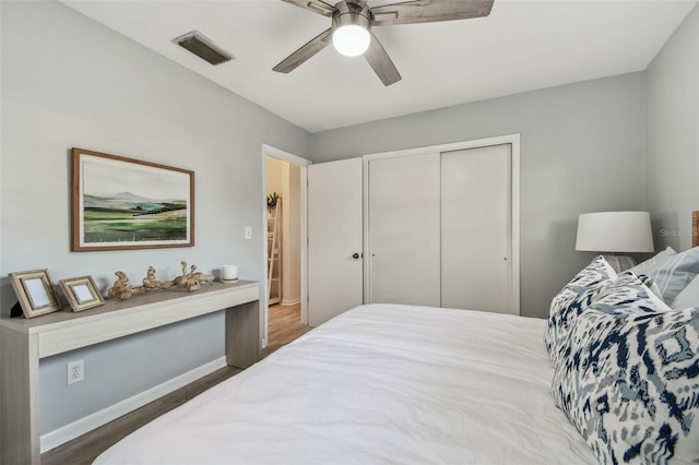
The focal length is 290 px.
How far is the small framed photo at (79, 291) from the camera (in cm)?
160.4
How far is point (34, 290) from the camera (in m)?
1.47
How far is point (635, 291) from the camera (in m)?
0.87
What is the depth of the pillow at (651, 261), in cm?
140.1
